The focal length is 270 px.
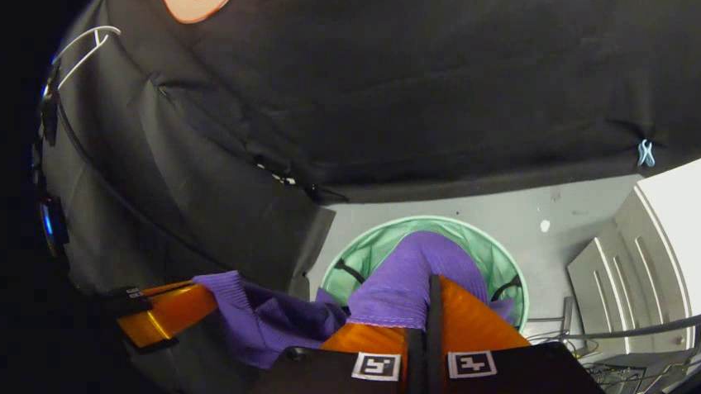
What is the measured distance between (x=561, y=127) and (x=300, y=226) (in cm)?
111.8

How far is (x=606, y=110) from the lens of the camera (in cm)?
48.1

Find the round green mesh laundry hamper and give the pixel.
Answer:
[360,250]

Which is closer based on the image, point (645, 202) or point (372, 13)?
point (645, 202)

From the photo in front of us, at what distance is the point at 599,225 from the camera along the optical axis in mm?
578

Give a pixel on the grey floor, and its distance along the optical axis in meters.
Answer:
(550, 206), 0.725 meters

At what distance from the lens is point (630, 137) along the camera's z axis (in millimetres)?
530

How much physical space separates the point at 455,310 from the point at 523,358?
0.047 meters

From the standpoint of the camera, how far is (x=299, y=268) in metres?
1.163

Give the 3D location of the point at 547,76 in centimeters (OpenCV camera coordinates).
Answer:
(48.5, -34.8, 46.8)

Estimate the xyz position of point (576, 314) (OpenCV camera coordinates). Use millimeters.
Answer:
(577, 405, 465)

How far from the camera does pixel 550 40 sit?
0.377m

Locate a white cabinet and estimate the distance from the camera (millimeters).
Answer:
[632,263], 258 millimeters

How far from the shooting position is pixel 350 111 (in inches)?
28.76

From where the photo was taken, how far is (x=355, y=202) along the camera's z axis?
1150 mm

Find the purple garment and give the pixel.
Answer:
(405, 275)

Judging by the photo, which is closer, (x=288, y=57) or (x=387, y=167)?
(x=288, y=57)

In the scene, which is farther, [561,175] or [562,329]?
[561,175]

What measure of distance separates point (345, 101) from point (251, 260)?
2.601ft

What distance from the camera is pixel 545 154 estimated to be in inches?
28.81

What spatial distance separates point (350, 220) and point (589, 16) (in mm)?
1143
